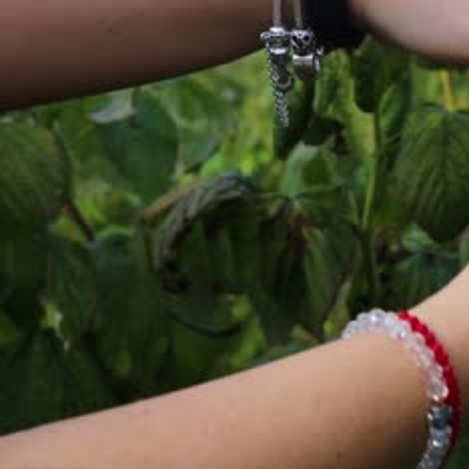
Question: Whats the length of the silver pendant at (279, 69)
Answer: about 4.4 centimetres

